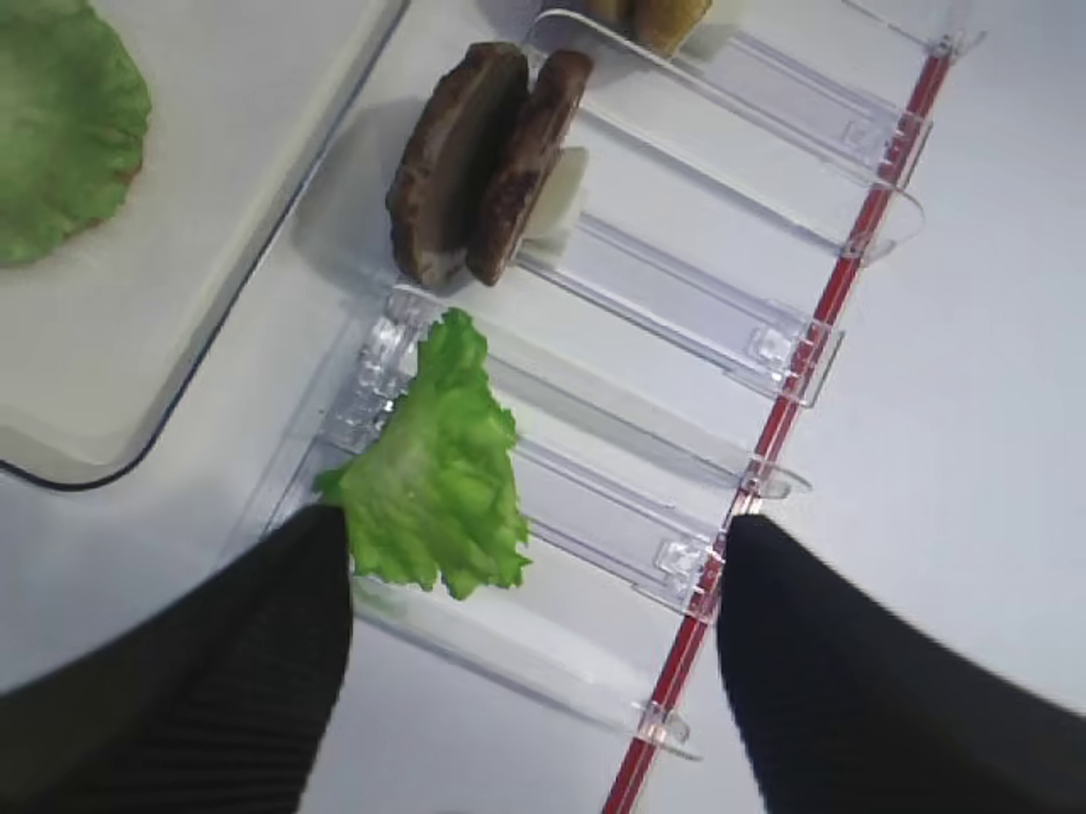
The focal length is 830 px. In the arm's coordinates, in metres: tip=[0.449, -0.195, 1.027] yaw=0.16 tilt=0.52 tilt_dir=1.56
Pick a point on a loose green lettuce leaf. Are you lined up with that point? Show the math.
Loose green lettuce leaf: at (433, 475)
Going straight down, the gripper lands at: (499, 521)
Offset right in the image ≈ -0.022 m
Offset up in the image ≈ 0.014 m
Image right, in the arm's axes = (cos(yaw), sin(yaw)) = (cos(0.16), sin(0.16)) = (0.987, 0.159)
Image up, in the arm's axes = (-sin(yaw), cos(yaw)) = (-0.159, 0.987)
Move = offset right × image right + offset up × image up = -0.022 × (0.987, 0.159) + 0.014 × (-0.159, 0.987) = (-0.024, 0.010) m
Goal = tip + move = (0.449, -0.195) + (-0.024, 0.010) = (0.425, -0.185) m
Length of the move = √((-0.024)² + 0.010²) = 0.026 m
Lined up (within 0.02 m)? 0.026 ≥ 0.02, so no
